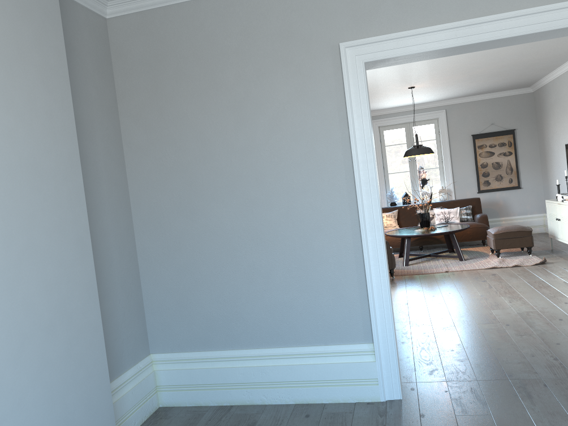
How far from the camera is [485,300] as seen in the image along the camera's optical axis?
5.17 m

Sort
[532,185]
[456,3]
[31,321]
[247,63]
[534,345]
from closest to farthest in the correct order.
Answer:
[31,321], [456,3], [247,63], [534,345], [532,185]

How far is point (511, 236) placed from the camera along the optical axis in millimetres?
7217

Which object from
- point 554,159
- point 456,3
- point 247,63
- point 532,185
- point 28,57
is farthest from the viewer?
point 532,185

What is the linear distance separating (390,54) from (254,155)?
1028mm

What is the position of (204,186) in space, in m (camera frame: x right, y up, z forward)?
(-0.52, 0.17, 3.29)

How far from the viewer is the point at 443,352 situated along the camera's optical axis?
381 centimetres

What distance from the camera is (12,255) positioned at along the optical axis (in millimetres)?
1962

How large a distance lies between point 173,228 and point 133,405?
1.13 metres

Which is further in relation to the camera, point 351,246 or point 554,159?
point 554,159

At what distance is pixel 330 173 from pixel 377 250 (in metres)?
0.55

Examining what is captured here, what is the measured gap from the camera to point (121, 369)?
3106 mm

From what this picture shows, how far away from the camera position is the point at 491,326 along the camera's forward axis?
4.30 m

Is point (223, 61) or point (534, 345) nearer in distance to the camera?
point (223, 61)

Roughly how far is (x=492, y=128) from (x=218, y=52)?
779 centimetres

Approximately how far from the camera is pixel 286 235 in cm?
320

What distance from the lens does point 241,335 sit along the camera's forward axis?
130 inches

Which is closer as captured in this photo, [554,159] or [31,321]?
[31,321]

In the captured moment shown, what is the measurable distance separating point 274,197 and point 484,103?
7.77 m

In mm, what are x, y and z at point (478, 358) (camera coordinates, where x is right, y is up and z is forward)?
(1394, -1044, 3601)

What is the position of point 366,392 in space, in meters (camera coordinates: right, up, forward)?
(0.51, -1.11, 3.11)

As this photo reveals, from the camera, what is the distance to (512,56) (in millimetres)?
6517

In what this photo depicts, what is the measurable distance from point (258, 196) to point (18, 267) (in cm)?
155
